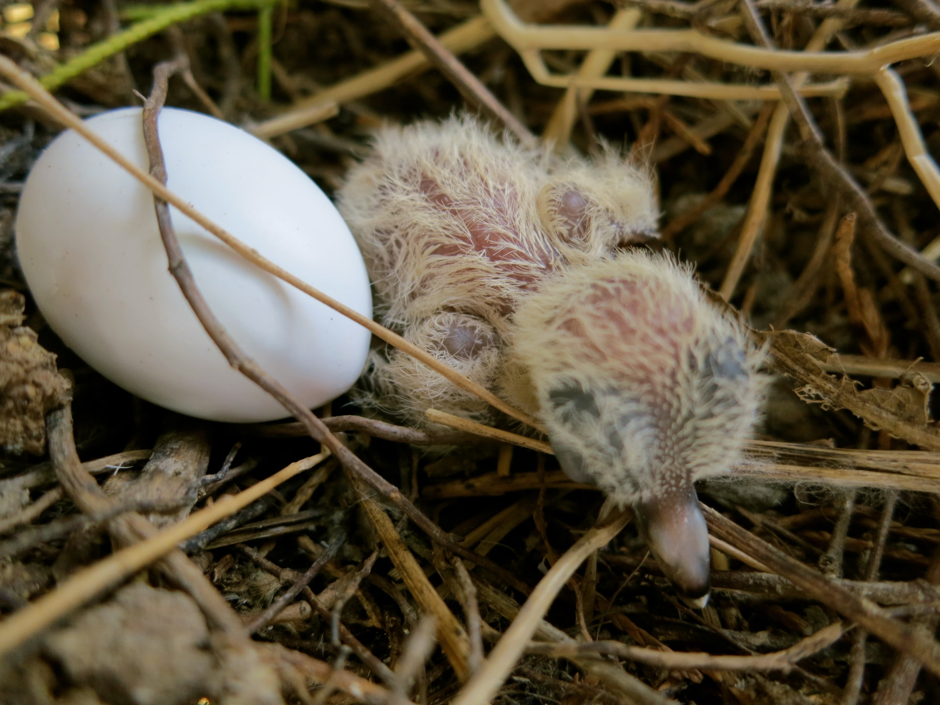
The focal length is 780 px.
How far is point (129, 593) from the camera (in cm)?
4.7
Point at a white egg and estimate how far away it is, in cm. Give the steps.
Location: (143, 297)
Opposite edges: (27, 182), (366, 354)
Apparent span = sqrt((366 - 27)^2 + (354 - 182)^2) = 380 px
True span: about 2.8 cm
Depth = focal length * true span / apparent span = 780 * 2.8 / 380 = 5.7 cm
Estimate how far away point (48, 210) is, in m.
0.057
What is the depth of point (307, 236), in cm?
6.0
